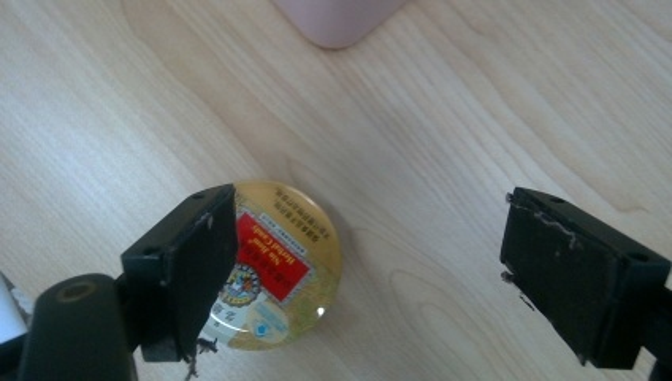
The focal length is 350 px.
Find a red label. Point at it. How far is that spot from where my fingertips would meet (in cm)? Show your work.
Where the fingertips would meet: at (362, 210), depth ≈ 11.2 cm
Red label: at (265, 254), depth ≈ 14.4 cm
Forward = object depth − fingertip depth = 14.4 − 11.2 = 3.2 cm
Right of the fingertips ≈ -3.8 cm
Down from the fingertips ≈ 2.0 cm
Distance = √(forward² + right² + down²) = √(3.2² + (-3.8)² + 2.0²) = 5.4 cm
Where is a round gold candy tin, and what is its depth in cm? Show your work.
Location: (278, 289)
Edges: (261, 348), (296, 190)
Size in pixels = √((296 − 261)² + (348 − 190)²) = 162 px
Real size ≈ 6.6 cm
Depth = focal length × real size / size in pixels = 350 × 6.6 / 162 = 14.3 cm
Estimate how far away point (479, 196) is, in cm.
18.3
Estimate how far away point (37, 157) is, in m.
0.160
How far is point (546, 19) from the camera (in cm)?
19.9
